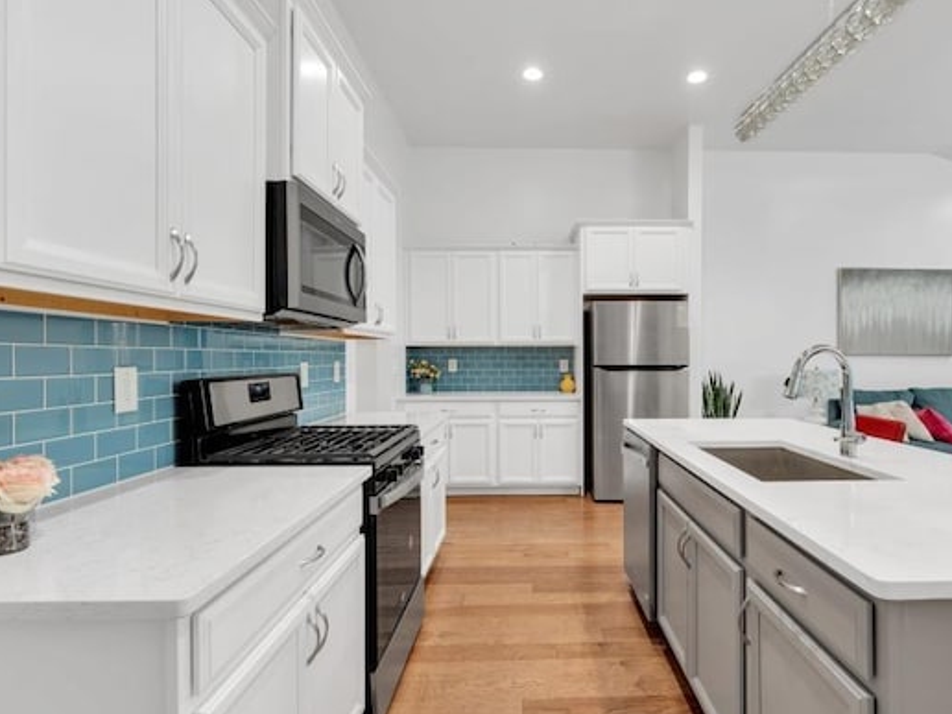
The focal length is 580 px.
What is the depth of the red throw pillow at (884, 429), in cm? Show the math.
Edge pixels: (855, 423), (906, 432)
True size ≈ 26.8 cm
Size in the image = sqrt((906 - 855)^2 + (432 - 423)^2) = 52 px
Depth = focal length * true size / size in the image = 580 * 26.8 / 52 = 298.9 cm
